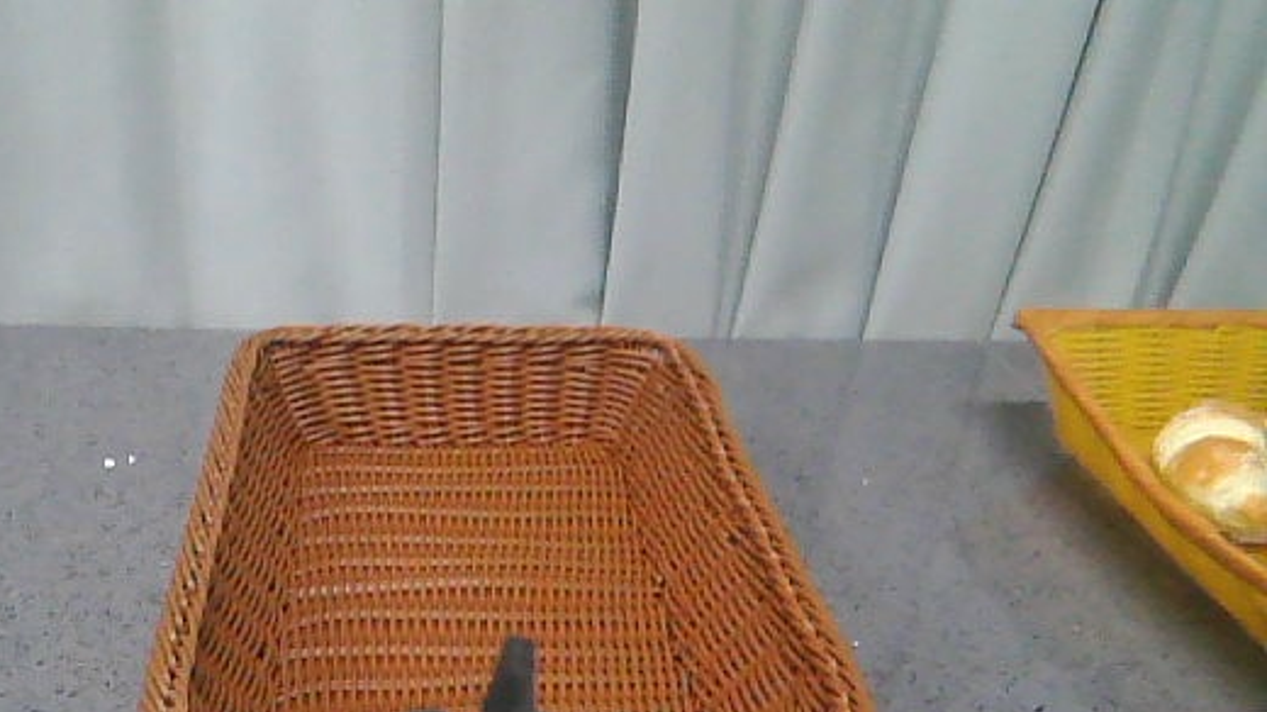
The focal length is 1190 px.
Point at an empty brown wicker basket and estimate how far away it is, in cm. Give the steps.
Position in the image: (205, 510)
Opposite edges: (167, 594), (802, 563)
Size in pixels = √((802 - 167)² + (594 - 563)²) = 636 px
Physical size ≈ 24.6 cm
Depth = focal length × physical size / size in pixels = 1190 × 24.6 / 636 = 46.0 cm
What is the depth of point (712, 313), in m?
0.827
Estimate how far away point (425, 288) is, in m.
0.794
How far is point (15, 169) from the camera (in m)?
0.726
